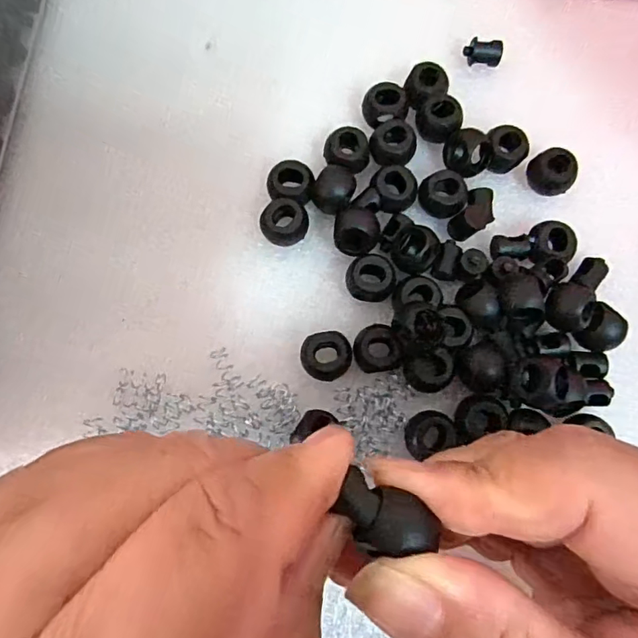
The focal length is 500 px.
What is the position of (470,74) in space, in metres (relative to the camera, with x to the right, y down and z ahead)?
(0.064, -0.103, 0.212)

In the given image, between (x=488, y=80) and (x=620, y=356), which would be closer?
(x=620, y=356)

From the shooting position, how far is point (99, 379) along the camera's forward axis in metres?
0.181

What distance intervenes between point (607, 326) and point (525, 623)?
118mm

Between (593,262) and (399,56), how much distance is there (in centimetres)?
11.6

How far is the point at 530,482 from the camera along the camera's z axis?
0.309ft

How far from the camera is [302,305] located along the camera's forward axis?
0.634ft

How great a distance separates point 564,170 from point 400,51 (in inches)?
3.37

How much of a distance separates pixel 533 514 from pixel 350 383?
0.312 ft

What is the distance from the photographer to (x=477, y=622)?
3.59 inches

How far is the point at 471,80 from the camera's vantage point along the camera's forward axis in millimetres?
211

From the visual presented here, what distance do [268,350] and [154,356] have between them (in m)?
0.042

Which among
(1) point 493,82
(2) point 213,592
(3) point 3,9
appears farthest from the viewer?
(1) point 493,82

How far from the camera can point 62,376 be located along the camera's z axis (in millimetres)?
182

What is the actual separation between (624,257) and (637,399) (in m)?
0.055

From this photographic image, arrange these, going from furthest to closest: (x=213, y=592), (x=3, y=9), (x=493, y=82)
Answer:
(x=493, y=82)
(x=3, y=9)
(x=213, y=592)

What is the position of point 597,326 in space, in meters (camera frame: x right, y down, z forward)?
(0.096, 0.002, 0.175)

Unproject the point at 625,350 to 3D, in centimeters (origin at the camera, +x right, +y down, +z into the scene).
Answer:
(11.6, 1.2, 19.0)

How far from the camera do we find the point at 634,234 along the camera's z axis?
0.654 ft

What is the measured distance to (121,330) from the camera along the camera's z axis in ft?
0.615

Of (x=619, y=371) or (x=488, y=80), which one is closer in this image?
(x=619, y=371)

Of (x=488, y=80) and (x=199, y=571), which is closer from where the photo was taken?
(x=199, y=571)

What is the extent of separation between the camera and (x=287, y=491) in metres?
0.089
